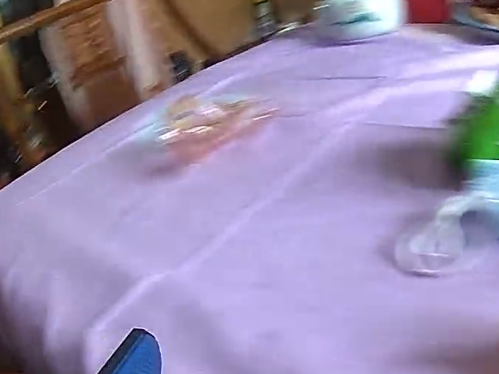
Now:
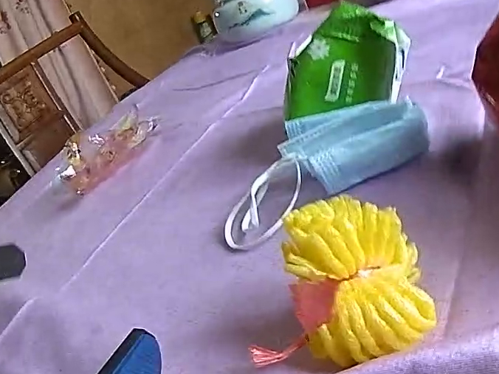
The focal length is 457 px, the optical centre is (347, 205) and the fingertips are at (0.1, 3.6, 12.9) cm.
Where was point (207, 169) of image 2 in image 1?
[347, 174]
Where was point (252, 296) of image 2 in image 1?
[450, 325]
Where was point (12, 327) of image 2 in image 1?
[130, 305]
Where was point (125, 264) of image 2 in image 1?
[268, 258]
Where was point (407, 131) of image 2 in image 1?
out of view
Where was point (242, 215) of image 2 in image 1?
[412, 236]
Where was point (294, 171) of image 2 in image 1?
[481, 209]
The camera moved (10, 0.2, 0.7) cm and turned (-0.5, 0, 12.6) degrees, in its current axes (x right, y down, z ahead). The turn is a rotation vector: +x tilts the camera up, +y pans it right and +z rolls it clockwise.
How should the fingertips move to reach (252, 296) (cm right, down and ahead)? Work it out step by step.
In image 1: (450, 325)
Lens distortion: small
Corrected for the turn = (450, 325) rotated by (0.5, 0, -12.6) degrees = (473, 295)
Shift in x = 473 − 252 = 221 px
Pixels from centre = 473 − 347 = 126 px
Depth = (focal length × move right − pixels from centre × move ahead) ÷ shift = (457 × 10 − 126 × 0.7) ÷ 221 = (4570 − 88.2) ÷ 221 = 4481.8 ÷ 221 = 20.3 cm
Right of the camera ≈ -4.3 cm
Down from the camera ≈ 4.2 cm
Offset = (right, down, depth) − fingertips = (-4.3, 4.2, 20.3) − (0.1, 3.6, 12.9) = (-4.4, 0.6, 7.4) cm
Would closing now pinch that exact spot? no
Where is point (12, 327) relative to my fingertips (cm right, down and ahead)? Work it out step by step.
In image 1: (130, 305)
Lens distortion: too large to triangulate
Estimated depth ≈ 22.1 cm
Right of the camera ≈ -20.9 cm
Down from the camera ≈ 7.6 cm
Offset = (right, down, depth) − fingertips = (-20.9, 7.6, 22.1) − (0.1, 3.6, 12.9) = (-21.0, 4.0, 9.2) cm
Would closing now pinch that exact spot? no
